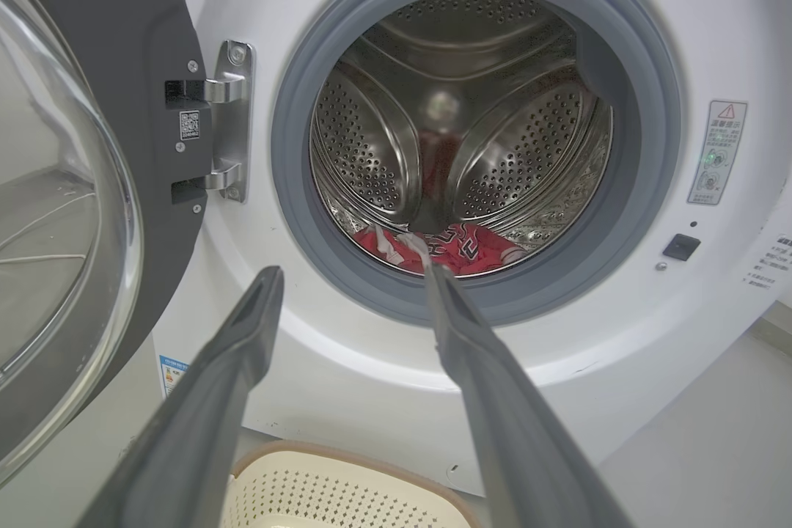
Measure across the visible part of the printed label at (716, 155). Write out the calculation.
Physical span ≈ 8.0 cm
Edge pixels: (705, 204), (730, 101)
Apparent span = √((730 − 705)² + (204 − 101)²) = 106 px
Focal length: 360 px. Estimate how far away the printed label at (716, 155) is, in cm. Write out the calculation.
Depth = focal length × physical span / apparent span = 360 × 8.0 / 106 = 27.2 cm
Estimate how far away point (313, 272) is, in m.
0.397
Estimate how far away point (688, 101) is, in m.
0.253
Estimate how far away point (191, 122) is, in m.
0.268
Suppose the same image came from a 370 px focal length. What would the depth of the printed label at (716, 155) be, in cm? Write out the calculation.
Depth = focal length × physical span / apparent span = 370 × 8.0 / 106 = 27.9 cm
